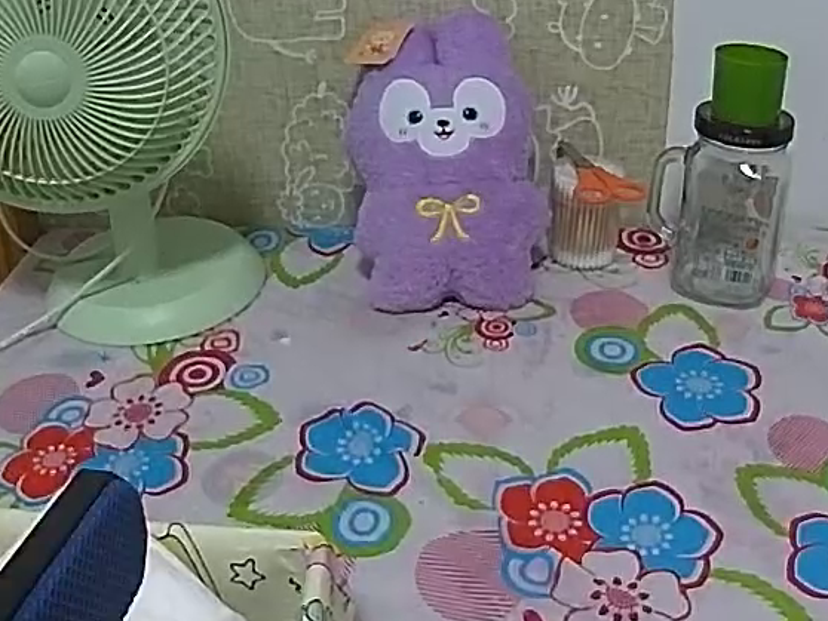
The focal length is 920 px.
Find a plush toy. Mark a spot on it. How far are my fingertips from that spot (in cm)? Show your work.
Where the fingertips would meet: pixel (495, 463), depth ≈ 13.1 cm
Plush toy: pixel (450, 223), depth ≈ 63.7 cm
Ahead = object depth - fingertip depth = 63.7 - 13.1 = 50.6 cm
Right of the fingertips ≈ -3.2 cm
Down from the fingertips ≈ -3.6 cm
Straight-line distance = √(ahead² + right² + down²) = √(50.6² + (-3.2)² + (-3.6)²) = 50.8 cm
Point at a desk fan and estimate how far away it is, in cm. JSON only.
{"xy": [61, 36], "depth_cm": 47.0}
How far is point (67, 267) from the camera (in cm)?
66.3
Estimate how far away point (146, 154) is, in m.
0.534
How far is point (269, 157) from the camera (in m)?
0.757
